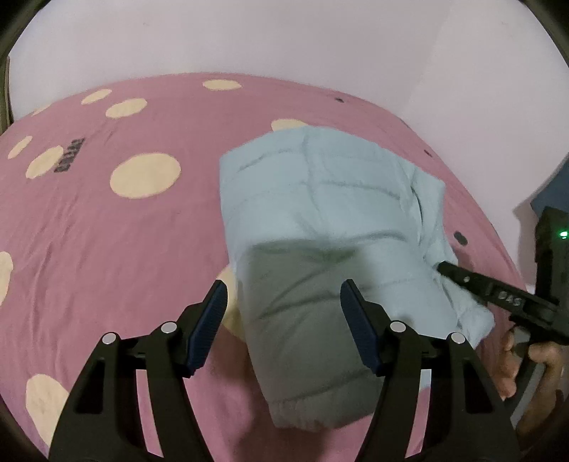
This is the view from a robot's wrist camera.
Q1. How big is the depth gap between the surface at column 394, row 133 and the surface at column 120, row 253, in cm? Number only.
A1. 42.1

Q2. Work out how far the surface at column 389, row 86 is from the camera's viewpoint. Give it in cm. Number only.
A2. 69.8

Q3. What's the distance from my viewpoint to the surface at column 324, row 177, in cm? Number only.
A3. 19.0

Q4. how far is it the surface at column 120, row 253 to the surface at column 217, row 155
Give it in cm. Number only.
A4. 19.3

